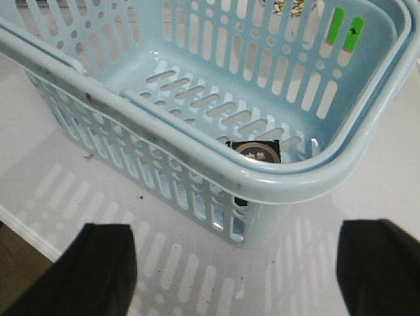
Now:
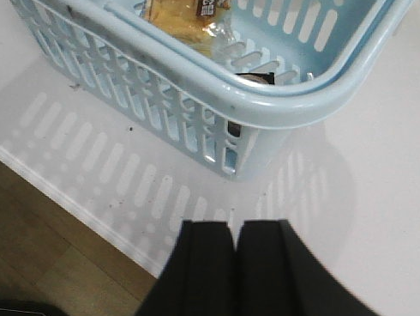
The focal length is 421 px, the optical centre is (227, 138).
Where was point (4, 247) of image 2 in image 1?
hidden
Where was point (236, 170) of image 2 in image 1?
[244, 238]
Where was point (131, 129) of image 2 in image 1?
[141, 197]
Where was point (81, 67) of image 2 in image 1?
[95, 139]
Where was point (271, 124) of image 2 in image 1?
[276, 200]
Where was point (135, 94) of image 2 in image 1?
[146, 164]
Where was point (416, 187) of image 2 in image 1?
out of view
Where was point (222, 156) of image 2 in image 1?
[230, 225]
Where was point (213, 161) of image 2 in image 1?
[221, 228]
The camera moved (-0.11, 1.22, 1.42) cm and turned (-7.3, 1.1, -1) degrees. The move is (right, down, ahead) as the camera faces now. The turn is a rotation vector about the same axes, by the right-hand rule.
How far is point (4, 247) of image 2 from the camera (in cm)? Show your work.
Match in image 1: hidden, so can't triangulate
Depth: about 112.1 cm
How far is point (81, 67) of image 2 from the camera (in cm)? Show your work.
Match in image 1: (95, 139)
Lens distortion: small
Without the rotation = (95, 139) rotated by (7.3, -1.1, 1) degrees = (85, 83)
Disparity in y = 83 - 67 = 16 px
Pixels from centre = 83 - 138 = -55 px
Depth = (focal length * move down - pixels from centre * move ahead) / disparity = (421 * 1.22 - (-55) * 1.42) / 16 = (513.62 - (-78.1)) / 16 = 591.72 / 16 = 37.0 cm
